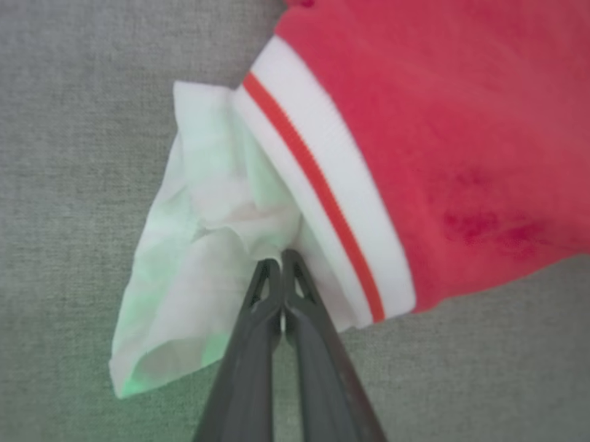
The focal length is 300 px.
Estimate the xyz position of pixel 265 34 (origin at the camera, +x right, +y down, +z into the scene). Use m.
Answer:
(-0.011, -0.069, 0.108)

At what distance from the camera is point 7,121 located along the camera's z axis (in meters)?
0.094

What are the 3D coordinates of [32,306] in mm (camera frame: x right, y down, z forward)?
(-86, 28, 94)

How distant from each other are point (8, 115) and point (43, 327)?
2.85 inches

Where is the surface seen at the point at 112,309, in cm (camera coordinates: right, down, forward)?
(-6.0, 2.9, 9.8)

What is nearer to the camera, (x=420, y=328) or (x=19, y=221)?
(x=19, y=221)

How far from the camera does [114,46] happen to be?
0.329 feet

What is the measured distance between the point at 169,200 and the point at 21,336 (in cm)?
6.6

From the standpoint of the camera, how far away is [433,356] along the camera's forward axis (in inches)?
4.59

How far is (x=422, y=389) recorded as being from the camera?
11.6 centimetres

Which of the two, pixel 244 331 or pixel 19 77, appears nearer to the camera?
pixel 244 331

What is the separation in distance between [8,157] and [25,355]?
0.066 m

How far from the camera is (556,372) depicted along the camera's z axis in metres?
0.125

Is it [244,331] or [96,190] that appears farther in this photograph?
[96,190]

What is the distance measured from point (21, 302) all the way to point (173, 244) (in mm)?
54

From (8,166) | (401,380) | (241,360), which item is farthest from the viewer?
(401,380)

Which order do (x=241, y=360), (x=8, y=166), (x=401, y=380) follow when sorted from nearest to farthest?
(x=241, y=360) < (x=8, y=166) < (x=401, y=380)

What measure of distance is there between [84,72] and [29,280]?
0.238ft

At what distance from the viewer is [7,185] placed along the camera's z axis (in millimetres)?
93

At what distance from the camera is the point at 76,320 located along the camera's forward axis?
0.096m

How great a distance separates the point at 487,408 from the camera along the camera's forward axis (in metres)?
0.121

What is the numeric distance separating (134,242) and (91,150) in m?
0.035

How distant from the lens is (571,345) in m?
0.126
